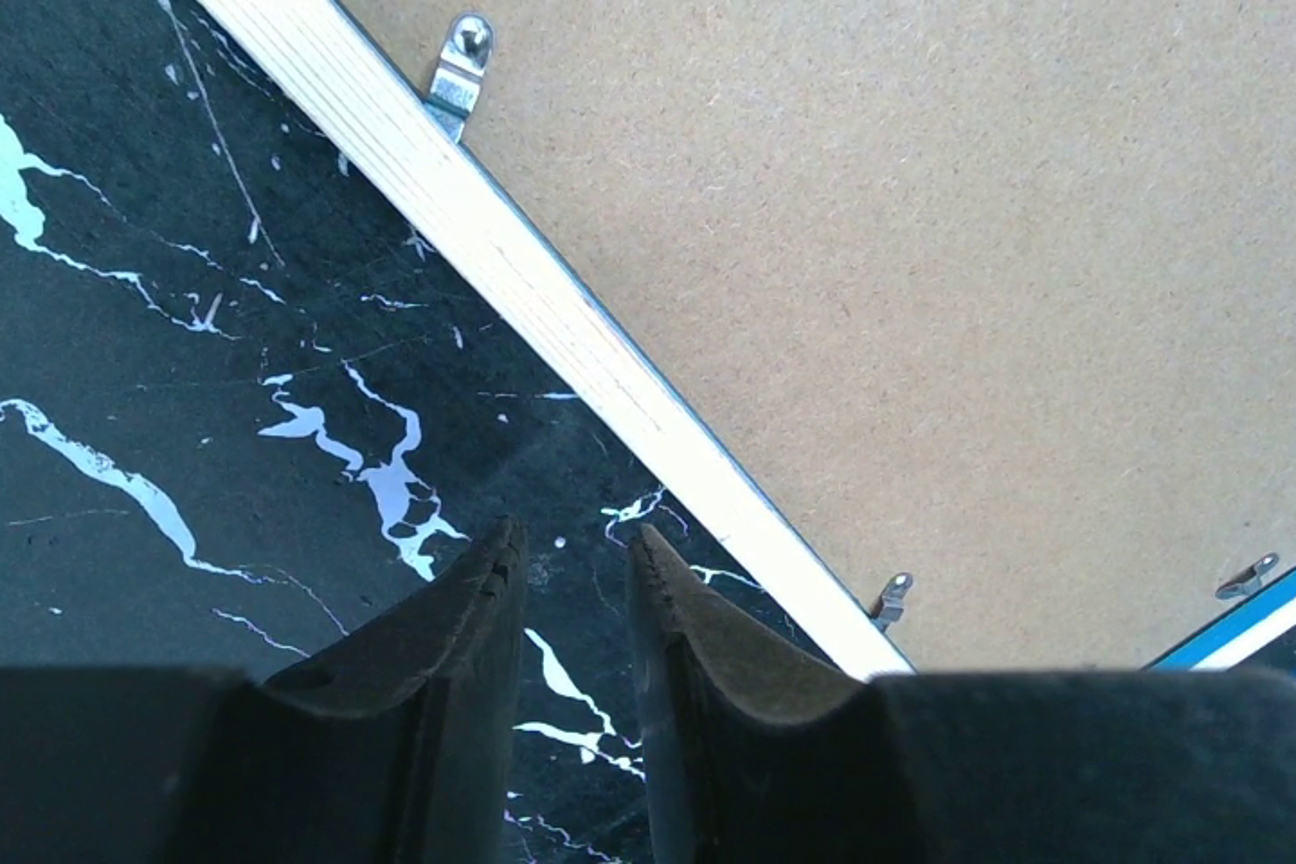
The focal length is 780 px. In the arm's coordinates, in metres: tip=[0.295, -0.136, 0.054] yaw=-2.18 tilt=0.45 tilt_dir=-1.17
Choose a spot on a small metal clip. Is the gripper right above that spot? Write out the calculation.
Small metal clip: pixel (888, 611)
Spot straight below the gripper: (535, 441)
Error right in the image: about 0.098 m
Error up in the image: about -0.061 m
Image right, in the arm's axes = (cos(yaw), sin(yaw)) = (cos(-2.18), sin(-2.18)) = (-0.572, -0.820)
Image up, in the arm's axes = (-sin(yaw), cos(yaw)) = (0.820, -0.572)
Move = error right * image right + error up * image up = 0.098 * (-0.572, -0.820) + (-0.061) * (0.820, -0.572) = (-0.106, -0.045) m
Target = tip + move = (0.295, -0.136) + (-0.106, -0.045) = (0.189, -0.181) m
Distance to move = sqrt((-0.106)^2 + (-0.045)^2) = 0.115 m
Lined up (within 0.02 m)? 0.115 >= 0.02, so no
